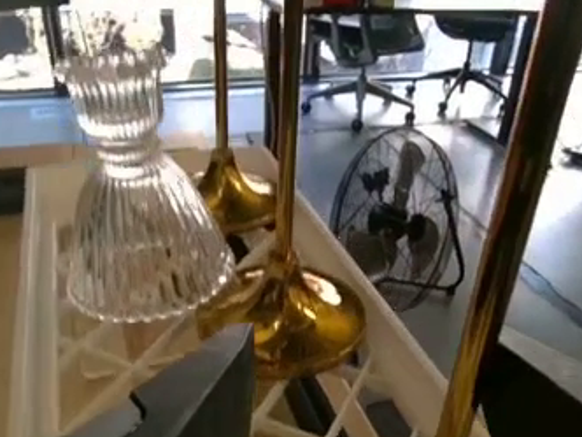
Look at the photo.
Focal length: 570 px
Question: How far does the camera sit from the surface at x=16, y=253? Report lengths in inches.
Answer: ~20.5 inches.

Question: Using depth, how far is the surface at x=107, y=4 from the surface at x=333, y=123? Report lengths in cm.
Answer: ~147.6 centimetres.

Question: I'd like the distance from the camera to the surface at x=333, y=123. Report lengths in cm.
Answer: ~335.7 centimetres.

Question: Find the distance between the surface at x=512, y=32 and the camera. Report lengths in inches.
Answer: ~131.2 inches.

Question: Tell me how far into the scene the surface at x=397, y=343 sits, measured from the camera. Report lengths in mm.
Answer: ~204 millimetres.

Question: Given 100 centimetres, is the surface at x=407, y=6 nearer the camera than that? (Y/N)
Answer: N.

